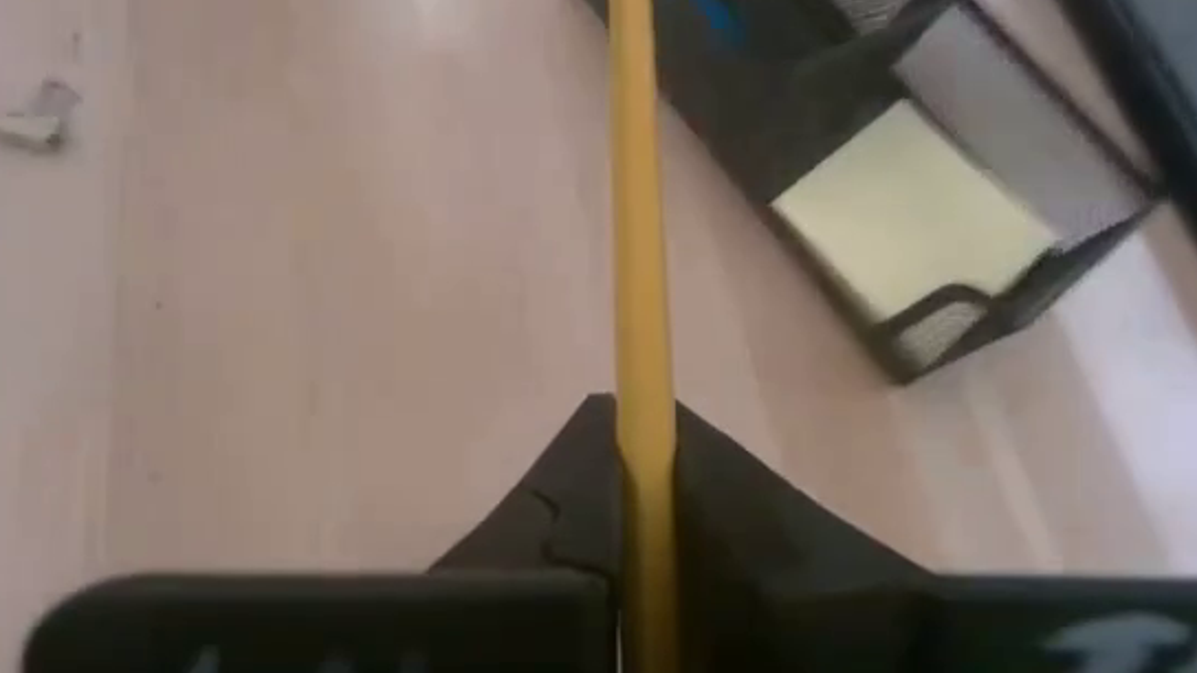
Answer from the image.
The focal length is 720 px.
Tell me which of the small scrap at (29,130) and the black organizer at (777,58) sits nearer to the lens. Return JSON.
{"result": "small scrap"}
